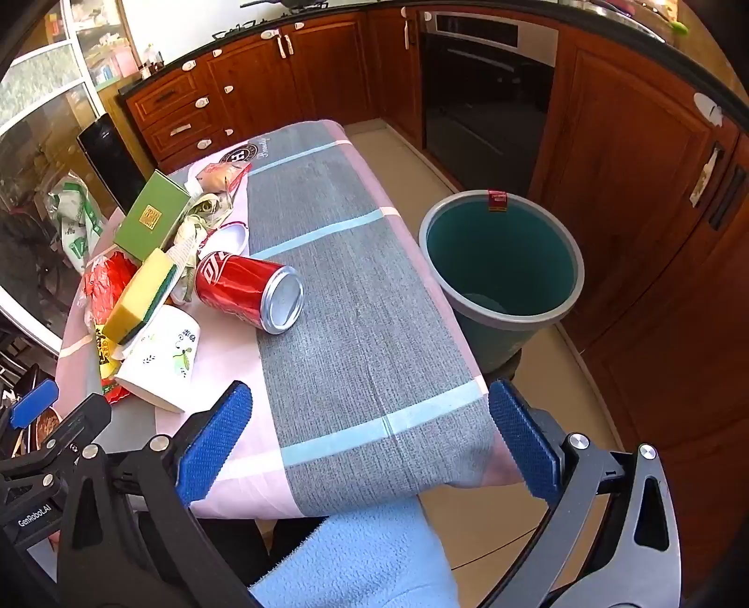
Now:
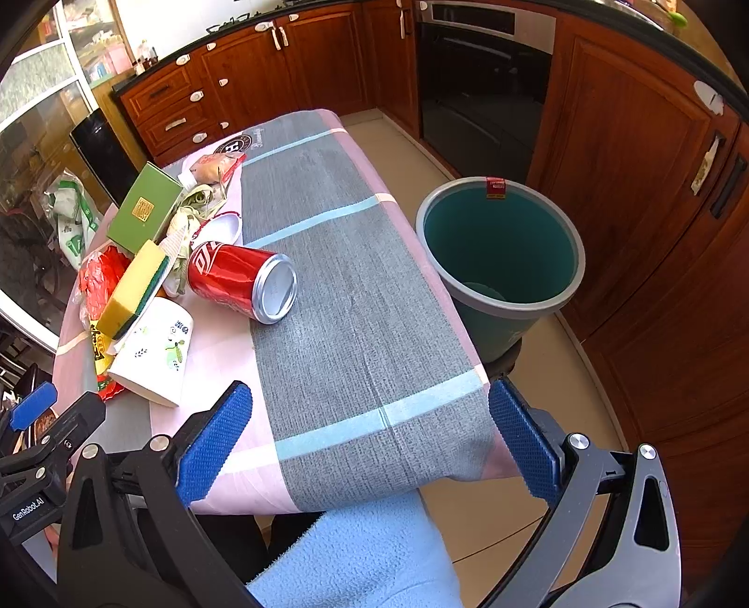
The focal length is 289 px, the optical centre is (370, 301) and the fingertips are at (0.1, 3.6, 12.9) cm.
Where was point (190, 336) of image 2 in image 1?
[197, 344]
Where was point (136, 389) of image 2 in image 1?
[142, 394]
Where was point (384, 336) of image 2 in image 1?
[387, 347]
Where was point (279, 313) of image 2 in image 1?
[286, 323]
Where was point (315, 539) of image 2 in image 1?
[318, 542]
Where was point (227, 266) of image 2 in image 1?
[235, 277]
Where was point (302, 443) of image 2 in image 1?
[307, 449]
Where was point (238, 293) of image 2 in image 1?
[246, 304]
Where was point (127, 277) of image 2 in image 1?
[135, 284]
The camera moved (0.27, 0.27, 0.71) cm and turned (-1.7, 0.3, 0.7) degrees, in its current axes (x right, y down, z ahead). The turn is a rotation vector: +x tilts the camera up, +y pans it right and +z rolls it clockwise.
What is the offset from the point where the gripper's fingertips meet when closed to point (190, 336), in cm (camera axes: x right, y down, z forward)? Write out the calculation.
Match in image 1: (197, 344)
Lens distortion: too large to triangulate
Depth by eye: about 22.8 cm
Right of the camera: about -16.7 cm
Down from the camera: about 3.3 cm
From the fingertips = (right, down, depth) - fingertips = (-16.7, 3.3, 22.8) - (0.1, 3.6, 12.9) = (-16.8, -0.3, 9.9) cm
If I closed now, would that point be between the fingertips? no
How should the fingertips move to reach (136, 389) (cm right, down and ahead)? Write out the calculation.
Match in image 1: (142, 394)
Lens distortion: too large to triangulate
Depth by eye: about 17.2 cm
Right of the camera: about -19.5 cm
Down from the camera: about 7.3 cm
From the fingertips = (right, down, depth) - fingertips = (-19.5, 7.3, 17.2) - (0.1, 3.6, 12.9) = (-19.6, 3.7, 4.3) cm
If I closed now, would that point be between the fingertips? no
